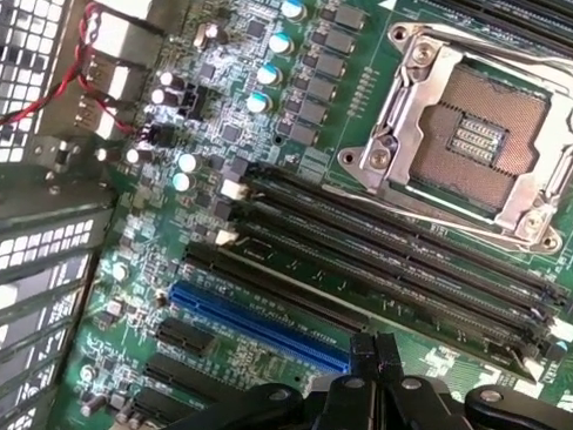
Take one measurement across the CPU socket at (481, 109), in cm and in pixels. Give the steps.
Physical size ≈ 7.4 cm
Edges: (442, 220), (504, 46)
Size in pixels = √((504 - 442)² + (220 - 46)²) = 185 px
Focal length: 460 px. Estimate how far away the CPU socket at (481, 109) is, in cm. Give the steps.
Depth = focal length · physical size / size in pixels = 460 · 7.4 / 185 = 18.4 cm
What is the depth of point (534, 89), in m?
0.187
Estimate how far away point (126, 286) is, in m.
0.225
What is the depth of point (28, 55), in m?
0.162
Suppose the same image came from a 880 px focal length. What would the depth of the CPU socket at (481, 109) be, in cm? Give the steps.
Depth = focal length · physical size / size in pixels = 880 · 7.4 / 185 = 35.2 cm
